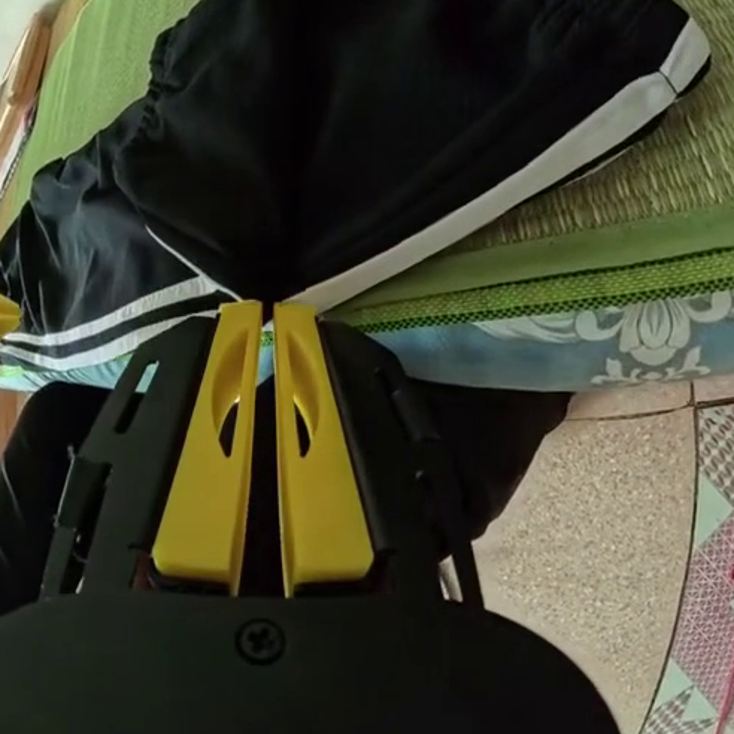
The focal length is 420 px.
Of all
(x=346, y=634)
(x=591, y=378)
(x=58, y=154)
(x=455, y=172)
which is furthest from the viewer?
(x=58, y=154)

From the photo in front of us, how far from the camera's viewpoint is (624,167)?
12.8 centimetres

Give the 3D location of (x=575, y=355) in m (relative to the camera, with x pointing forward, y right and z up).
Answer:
(0.169, 0.088, 0.003)

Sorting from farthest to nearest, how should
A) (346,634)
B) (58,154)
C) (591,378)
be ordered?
(58,154), (591,378), (346,634)

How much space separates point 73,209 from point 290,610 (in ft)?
1.514

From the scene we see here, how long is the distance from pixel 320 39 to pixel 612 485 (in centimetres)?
69.4

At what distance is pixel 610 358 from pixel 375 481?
13.6cm

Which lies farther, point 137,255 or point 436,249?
point 137,255

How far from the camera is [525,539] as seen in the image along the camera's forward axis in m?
0.694

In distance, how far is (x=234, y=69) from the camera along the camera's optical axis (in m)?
0.176

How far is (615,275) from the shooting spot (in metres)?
0.136

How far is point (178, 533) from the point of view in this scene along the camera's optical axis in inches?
2.41

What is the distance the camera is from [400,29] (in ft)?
0.500

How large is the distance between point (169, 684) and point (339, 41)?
240mm

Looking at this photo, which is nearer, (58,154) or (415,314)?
(415,314)

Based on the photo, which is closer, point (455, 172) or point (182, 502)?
point (182, 502)

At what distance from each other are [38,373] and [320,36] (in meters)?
0.525

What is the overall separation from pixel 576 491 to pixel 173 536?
719mm

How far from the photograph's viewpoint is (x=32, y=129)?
62.9 cm

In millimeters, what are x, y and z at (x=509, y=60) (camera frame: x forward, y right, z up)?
(129, 60, 110)

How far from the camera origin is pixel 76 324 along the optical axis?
0.323m

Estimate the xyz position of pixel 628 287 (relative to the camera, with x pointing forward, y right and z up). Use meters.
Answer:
(0.135, 0.094, 0.025)

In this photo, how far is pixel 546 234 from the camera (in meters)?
0.145
